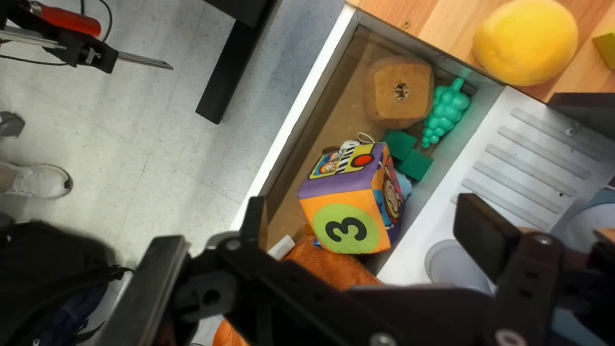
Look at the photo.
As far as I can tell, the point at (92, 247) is 113.9 cm from the camera.
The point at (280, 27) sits 91.4 cm from the camera.
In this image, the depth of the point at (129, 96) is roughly 104.1 cm.
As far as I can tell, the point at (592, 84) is 29.1 cm from the camera.
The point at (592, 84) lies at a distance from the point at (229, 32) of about 84.2 cm.
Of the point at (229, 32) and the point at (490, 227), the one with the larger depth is the point at (229, 32).
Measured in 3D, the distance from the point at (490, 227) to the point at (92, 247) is 128.3 cm.
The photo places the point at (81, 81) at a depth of 106.5 cm.
